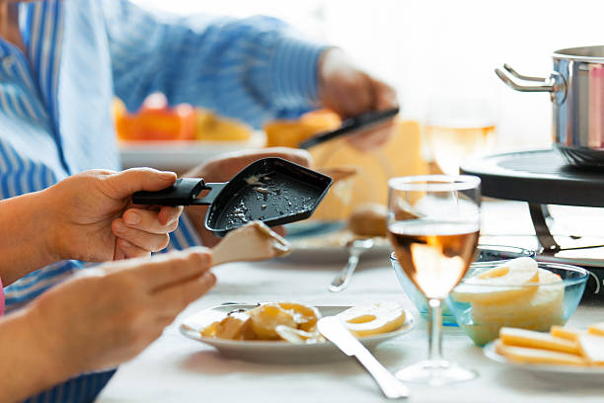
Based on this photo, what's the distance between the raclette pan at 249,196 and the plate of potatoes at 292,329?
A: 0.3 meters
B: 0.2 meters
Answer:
B: 0.2 meters
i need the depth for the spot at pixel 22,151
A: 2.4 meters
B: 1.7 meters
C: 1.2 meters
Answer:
B: 1.7 meters
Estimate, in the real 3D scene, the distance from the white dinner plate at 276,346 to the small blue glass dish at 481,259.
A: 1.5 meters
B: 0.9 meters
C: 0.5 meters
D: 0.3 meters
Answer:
D: 0.3 meters
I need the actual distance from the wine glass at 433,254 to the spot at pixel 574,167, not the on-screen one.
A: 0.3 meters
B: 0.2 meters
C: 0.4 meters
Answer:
C: 0.4 meters
